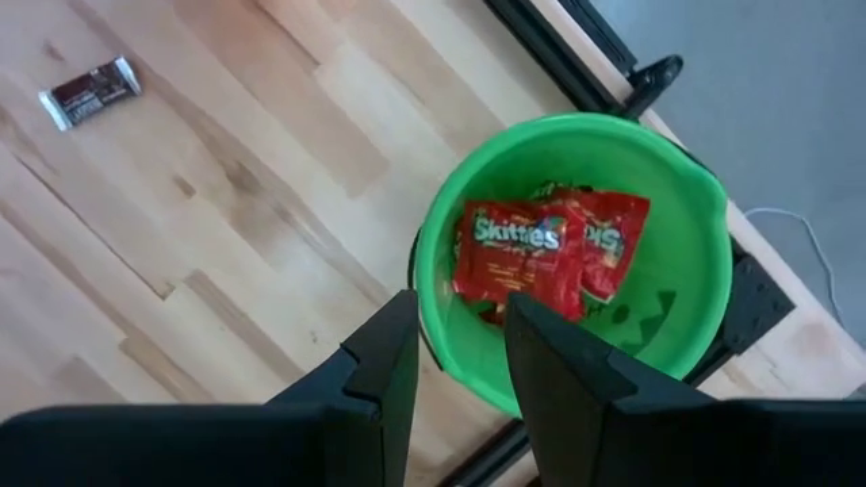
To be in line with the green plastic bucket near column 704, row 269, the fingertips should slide 14.2 cm right.
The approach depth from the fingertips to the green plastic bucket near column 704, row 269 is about 12.8 cm.
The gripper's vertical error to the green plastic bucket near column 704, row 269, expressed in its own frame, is 4.6 cm down.
